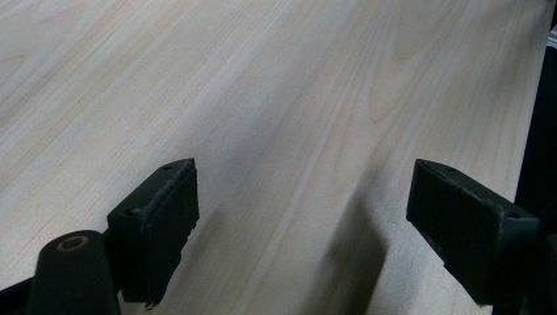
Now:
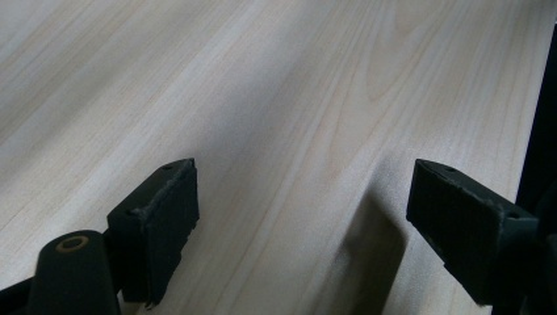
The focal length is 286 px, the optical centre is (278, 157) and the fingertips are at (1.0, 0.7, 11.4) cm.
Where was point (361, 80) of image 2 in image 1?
[364, 104]
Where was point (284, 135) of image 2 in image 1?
[292, 155]
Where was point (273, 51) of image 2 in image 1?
[282, 76]
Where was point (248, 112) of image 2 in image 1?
[259, 132]
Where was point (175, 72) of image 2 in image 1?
[191, 95]
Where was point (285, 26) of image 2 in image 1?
[293, 53]
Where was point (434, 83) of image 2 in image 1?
[432, 106]
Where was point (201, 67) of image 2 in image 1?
[215, 91]
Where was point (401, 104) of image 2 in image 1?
[401, 126]
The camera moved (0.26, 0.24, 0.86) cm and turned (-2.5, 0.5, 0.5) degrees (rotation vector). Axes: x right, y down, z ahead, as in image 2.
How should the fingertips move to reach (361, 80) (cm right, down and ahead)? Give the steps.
Match in image 1: (364, 104)
Lens distortion: small
Corrected for the turn = (364, 104) rotated by (2.5, -0.5, -0.5) degrees = (362, 90)
Disparity in y = 90 - 80 = 10 px
Pixels from centre = 90 - 157 = -67 px
Depth = (focal length × move down - pixels from centre × move ahead) / disparity = (286 × 0.24 - (-67) × 0.86) / 10 = (68.64 - (-57.62)) / 10 = 126.26 / 10 = 12.6 cm
Right of the camera = (x - centre x) × depth / focal length = (361 - 278) × 12.6 / 286 = 3.7 cm
Down from the camera = (y - centre y) × depth / focal length = (80 - 157) × 12.6 / 286 = -3.4 cm
From the fingertips = (right, down, depth) - fingertips = (3.7, -3.4, 12.6) - (1.0, 0.7, 11.4) = (2.7, -4.1, 1.2) cm
Between the fingers? no
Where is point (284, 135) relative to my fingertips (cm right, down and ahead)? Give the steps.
Match in image 1: (292, 155)
Lens distortion: small
Corrected for the turn = (292, 155) rotated by (2.5, -0.5, -0.5) degrees = (289, 142)
Disparity in y = 142 - 135 = 7 px, too small to triangulate
Depth ≈ 12.0 cm
Right of the camera = (x - centre x) × depth / focal length = (284 - 278) × 12.0 / 286 = 0.3 cm
Down from the camera = (y - centre y) × depth / focal length = (135 - 157) × 12.0 / 286 = -0.9 cm
From the fingertips = (right, down, depth) - fingertips = (0.3, -0.9, 12.0) - (1.0, 0.7, 11.4) = (-0.7, -1.6, 0.6) cm
Between the fingers? maybe
